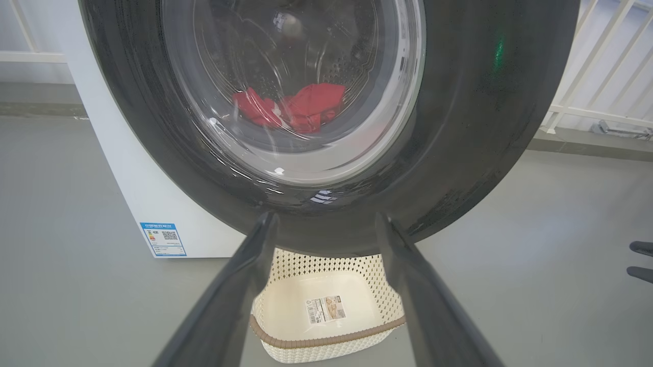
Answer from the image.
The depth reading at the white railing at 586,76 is 115.7 centimeters.
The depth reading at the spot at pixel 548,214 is 84.8 centimeters.
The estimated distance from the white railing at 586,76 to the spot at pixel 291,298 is 167.8 centimeters.
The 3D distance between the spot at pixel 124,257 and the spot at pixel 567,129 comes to 205.1 centimeters.
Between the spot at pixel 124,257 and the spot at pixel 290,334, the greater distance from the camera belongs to the spot at pixel 124,257.
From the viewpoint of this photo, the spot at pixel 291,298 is 53.4 centimeters away.
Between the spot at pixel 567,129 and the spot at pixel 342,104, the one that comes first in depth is the spot at pixel 342,104.
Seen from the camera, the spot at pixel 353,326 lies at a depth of 49.4 centimeters.
